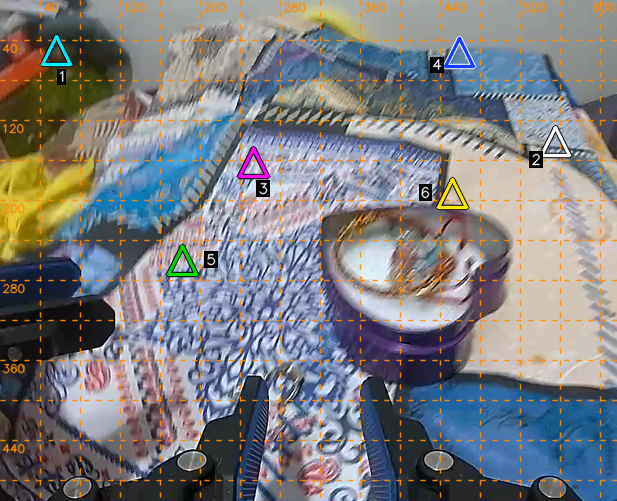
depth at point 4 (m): 0.665
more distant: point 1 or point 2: point 1
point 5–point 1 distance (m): 1.616
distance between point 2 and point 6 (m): 0.348
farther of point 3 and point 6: point 3
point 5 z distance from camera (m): 0.231
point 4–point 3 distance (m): 0.608
